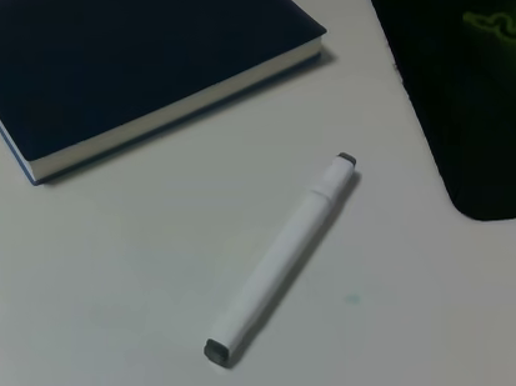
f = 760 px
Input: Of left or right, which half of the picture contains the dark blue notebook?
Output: left
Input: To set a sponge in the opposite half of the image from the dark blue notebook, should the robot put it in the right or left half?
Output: right
